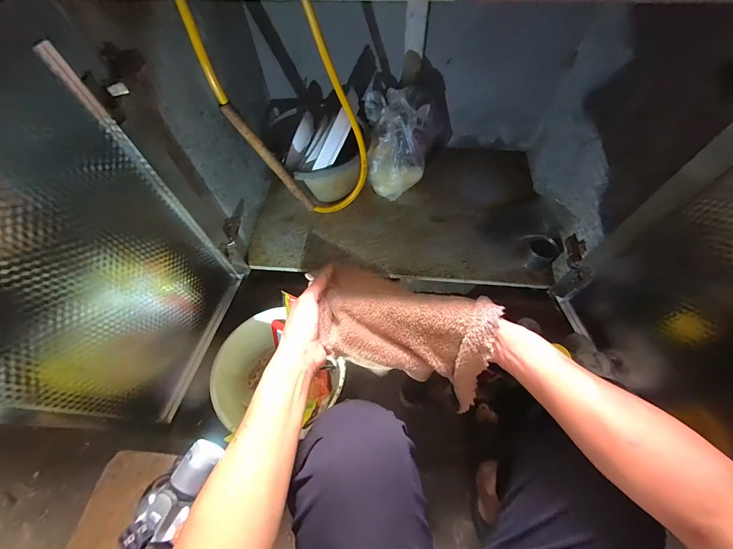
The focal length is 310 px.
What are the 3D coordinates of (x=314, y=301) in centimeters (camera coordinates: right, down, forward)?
(-6.4, 3.3, 38.2)

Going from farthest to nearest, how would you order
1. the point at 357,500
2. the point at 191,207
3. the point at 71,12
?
1. the point at 191,207
2. the point at 71,12
3. the point at 357,500

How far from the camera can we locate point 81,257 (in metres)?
0.678

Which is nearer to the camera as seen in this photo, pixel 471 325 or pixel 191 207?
pixel 471 325

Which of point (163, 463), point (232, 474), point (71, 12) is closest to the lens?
point (232, 474)

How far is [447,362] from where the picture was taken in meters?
0.406

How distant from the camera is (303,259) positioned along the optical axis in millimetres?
816

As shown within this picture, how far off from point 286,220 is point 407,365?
0.564 m

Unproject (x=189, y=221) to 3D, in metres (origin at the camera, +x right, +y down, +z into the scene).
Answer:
(-0.338, -0.101, 0.594)

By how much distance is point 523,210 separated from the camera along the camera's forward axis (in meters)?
0.818

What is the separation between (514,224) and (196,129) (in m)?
0.747

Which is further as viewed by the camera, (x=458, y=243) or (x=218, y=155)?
(x=458, y=243)

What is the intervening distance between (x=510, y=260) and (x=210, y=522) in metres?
0.765

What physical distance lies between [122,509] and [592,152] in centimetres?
104.2

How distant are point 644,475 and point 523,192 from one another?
74.0cm

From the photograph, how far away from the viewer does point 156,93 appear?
0.480 meters

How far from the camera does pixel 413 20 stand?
2.308 ft

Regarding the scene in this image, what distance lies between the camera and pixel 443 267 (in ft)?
2.560

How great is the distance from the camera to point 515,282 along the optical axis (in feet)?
2.589

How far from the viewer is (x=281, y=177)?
735 millimetres

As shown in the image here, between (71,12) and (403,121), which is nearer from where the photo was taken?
(71,12)

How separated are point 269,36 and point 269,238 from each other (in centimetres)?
50.7

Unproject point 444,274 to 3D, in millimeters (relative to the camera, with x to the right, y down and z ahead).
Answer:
(195, -1, 773)
